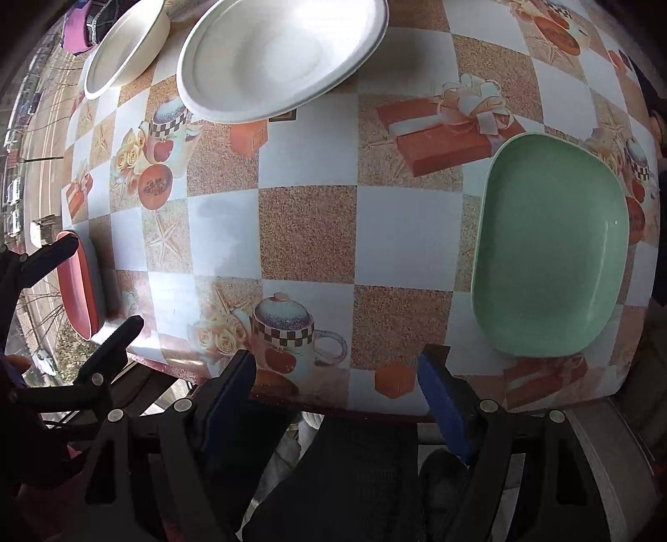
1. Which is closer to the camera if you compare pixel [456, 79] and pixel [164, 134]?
Pixel [456, 79] is closer.
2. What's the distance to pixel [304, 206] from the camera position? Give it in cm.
Maybe 17.2 cm.
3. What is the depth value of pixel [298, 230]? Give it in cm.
Maybe 17.8 cm.
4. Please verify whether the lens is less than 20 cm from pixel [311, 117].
Yes
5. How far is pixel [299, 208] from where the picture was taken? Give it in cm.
That's 17.3 cm.
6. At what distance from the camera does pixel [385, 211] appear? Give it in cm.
Maybe 16.3 cm.
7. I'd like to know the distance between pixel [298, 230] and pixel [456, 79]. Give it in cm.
Approximately 16.2 cm.
